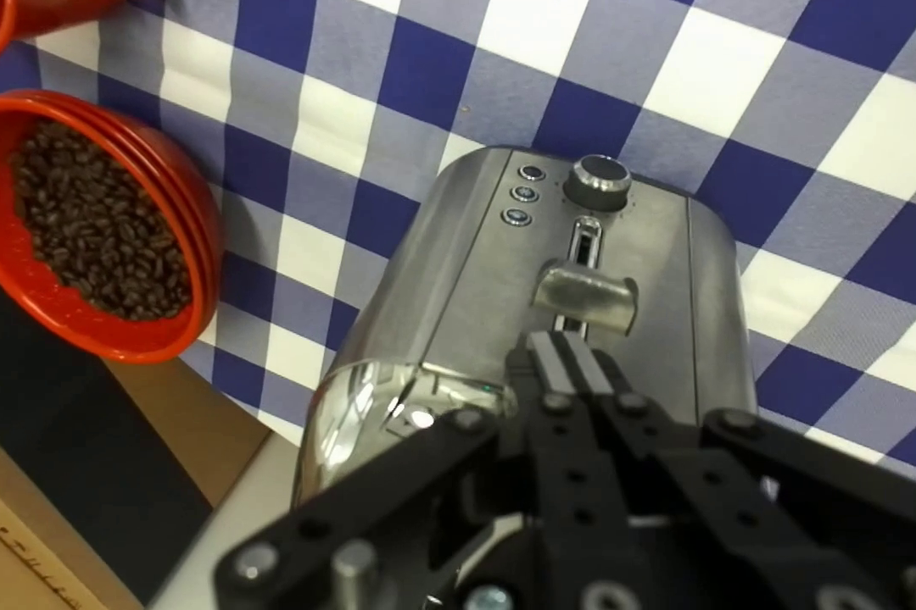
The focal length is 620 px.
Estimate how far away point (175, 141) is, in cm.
36.5
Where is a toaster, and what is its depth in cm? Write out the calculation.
Position in the image: (553, 244)
Edge pixels: (347, 334), (735, 256)
Size in the image = √((735 - 347)² + (334 - 256)²) = 396 px
Real size ≈ 16.4 cm
Distance from the camera = focal length · real size / size in the image = 620 · 16.4 / 396 = 25.7 cm
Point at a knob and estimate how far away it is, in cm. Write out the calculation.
Position in the image: (598, 180)
Edge pixels: (569, 173), (626, 192)
Size in the image = √((626 - 569)² + (192 - 173)²) = 60 px
Real size ≈ 2.4 cm
Distance from the camera = focal length · real size / size in the image = 620 · 2.4 / 60 = 24.8 cm
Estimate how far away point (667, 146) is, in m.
0.288
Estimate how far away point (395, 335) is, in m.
0.206
